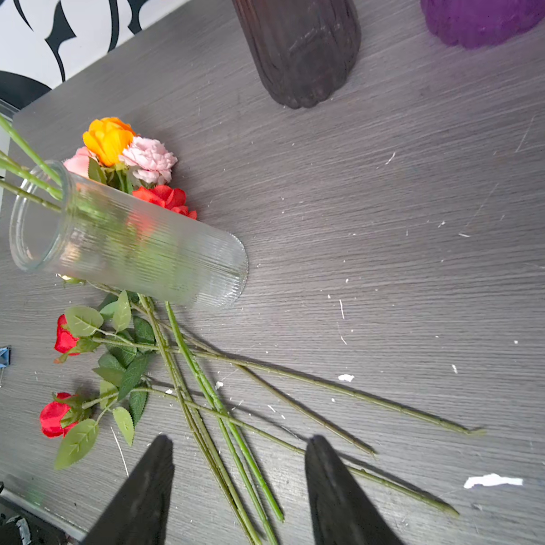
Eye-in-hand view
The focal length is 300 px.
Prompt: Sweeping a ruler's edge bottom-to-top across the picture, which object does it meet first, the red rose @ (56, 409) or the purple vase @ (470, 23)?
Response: The red rose.

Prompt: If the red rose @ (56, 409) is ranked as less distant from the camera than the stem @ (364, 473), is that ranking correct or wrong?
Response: Wrong.

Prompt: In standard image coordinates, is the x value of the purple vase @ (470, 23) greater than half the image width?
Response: Yes.

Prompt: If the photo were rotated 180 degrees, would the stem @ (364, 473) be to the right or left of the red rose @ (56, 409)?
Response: Left.

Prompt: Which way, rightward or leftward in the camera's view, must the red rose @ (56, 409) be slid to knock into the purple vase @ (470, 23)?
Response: Rightward.

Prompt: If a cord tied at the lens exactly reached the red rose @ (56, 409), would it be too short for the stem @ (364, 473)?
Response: No.

